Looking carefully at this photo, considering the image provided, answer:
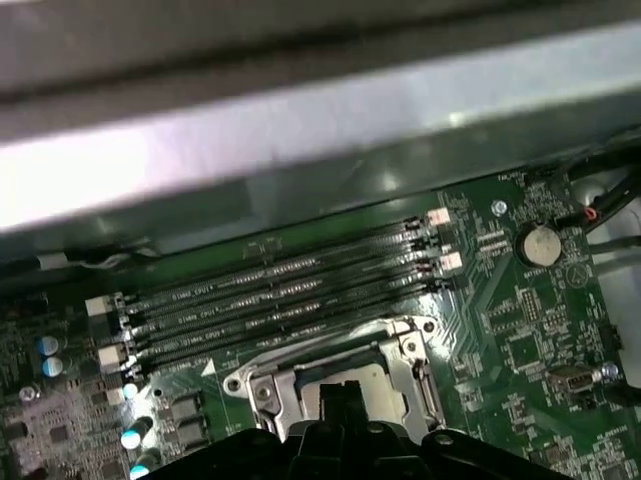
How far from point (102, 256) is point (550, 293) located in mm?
206

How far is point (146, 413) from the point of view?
17.1cm

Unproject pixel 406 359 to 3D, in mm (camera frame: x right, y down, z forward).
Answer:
(40, 53, 181)

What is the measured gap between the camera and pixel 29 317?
16.8 cm

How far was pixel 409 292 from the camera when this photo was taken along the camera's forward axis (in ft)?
0.616

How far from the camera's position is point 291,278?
181mm

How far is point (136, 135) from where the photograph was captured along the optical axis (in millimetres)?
34

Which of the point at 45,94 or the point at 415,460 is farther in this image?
the point at 415,460

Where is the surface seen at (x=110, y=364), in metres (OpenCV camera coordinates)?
(-0.082, 0.047, 0.155)

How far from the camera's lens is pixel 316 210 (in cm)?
17.0

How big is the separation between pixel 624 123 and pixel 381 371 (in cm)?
14.1

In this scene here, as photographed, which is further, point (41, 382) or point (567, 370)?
point (567, 370)

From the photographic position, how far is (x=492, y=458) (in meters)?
0.092

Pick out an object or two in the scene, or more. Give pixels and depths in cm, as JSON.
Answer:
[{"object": "cpu", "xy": [377, 385], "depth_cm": 17.7}, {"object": "cover", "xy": [261, 385], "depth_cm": 17.3}]

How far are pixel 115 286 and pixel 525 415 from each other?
0.664ft

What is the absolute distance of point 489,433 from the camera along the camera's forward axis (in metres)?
0.191

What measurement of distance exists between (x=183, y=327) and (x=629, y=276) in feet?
0.791
